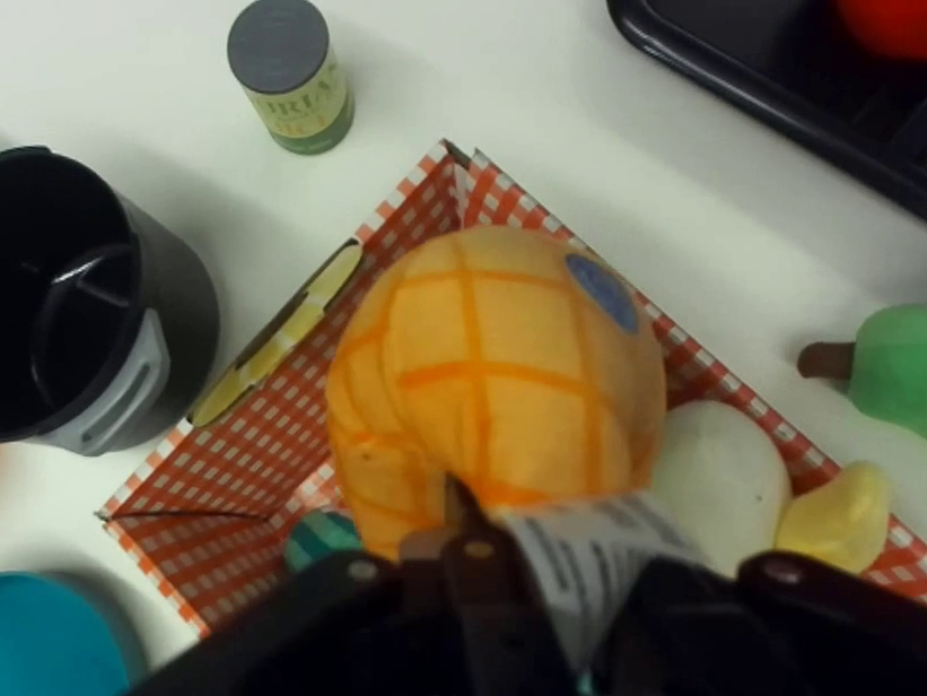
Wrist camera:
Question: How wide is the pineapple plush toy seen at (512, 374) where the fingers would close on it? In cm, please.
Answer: roughly 6.4 cm

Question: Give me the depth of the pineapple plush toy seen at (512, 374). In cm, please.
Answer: The depth is 13.7 cm.

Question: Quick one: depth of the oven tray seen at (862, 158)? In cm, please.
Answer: Its depth is about 32.3 cm.

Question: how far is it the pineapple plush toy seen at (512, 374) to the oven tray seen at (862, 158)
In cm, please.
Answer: Best guess: 26.9 cm.

